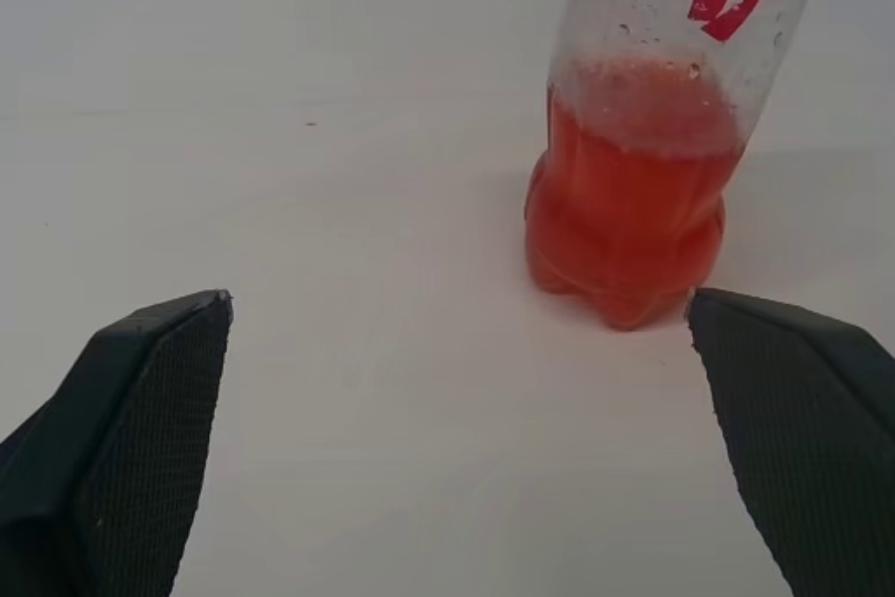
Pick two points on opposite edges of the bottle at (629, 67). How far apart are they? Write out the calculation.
Physical span ≈ 5.6 cm
Opposite edges: (553, 55), (770, 90)
Apparent span = √((770 - 553)² + (90 - 55)²) = 220 px
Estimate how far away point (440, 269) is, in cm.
24.6
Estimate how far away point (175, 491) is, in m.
0.078
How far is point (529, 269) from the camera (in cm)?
24.1
